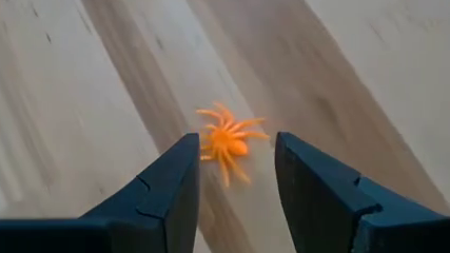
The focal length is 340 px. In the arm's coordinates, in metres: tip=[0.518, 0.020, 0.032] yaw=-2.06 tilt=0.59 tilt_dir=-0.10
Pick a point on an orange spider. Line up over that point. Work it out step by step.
Orange spider: at (226, 144)
Where the gripper would land: (255, 147)
Offset right in the image ≈ -0.012 m
Offset up in the image ≈ 0.001 m
Image right, in the arm's axes = (cos(yaw), sin(yaw)) = (cos(-2.06), sin(-2.06)) = (-0.470, -0.883)
Image up, in the arm's axes = (-sin(yaw), cos(yaw)) = (0.883, -0.470)
Move = offset right · image right + offset up · image up = -0.012 · (-0.470, -0.883) + 0.001 · (0.883, -0.470) = (0.007, 0.010) m
Target = tip + move = (0.518, 0.020) + (0.007, 0.010) = (0.525, 0.030) m
Length of the move = √(0.007² + 0.010²) = 0.012 m
Lined up to begin with (within 0.02 m)? 0.012 < 0.02, so yes
